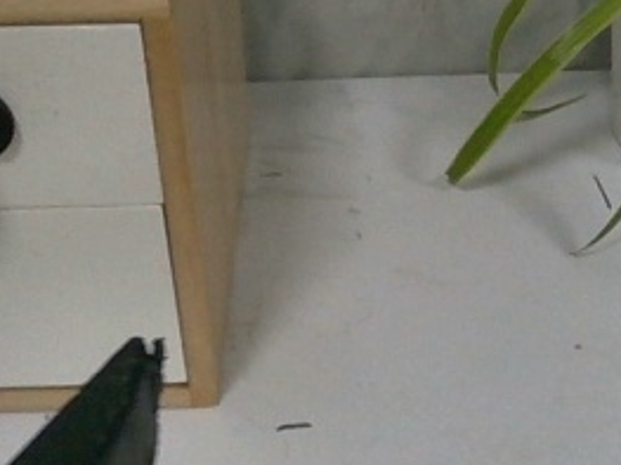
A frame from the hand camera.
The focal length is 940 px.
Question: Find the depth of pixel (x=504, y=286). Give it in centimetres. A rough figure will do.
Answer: 51 centimetres

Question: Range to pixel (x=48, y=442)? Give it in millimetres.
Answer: 84 millimetres

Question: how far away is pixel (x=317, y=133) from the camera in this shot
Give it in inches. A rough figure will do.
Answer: 25 inches

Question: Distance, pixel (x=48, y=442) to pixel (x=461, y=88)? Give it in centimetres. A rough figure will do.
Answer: 63 centimetres

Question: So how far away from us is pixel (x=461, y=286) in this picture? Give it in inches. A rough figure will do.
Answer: 20 inches

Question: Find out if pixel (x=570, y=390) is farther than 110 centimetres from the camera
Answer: no

